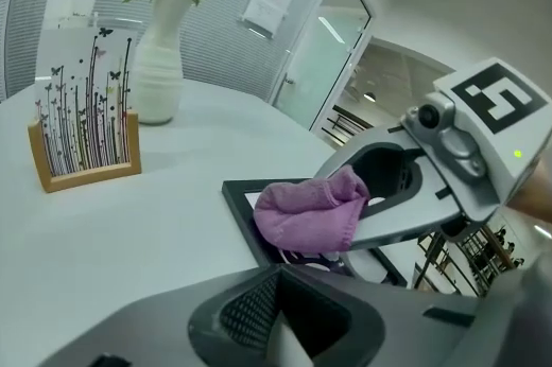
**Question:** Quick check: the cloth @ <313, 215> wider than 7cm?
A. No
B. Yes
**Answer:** A. No

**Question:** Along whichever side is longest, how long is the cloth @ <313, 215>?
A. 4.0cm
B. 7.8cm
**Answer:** B. 7.8cm

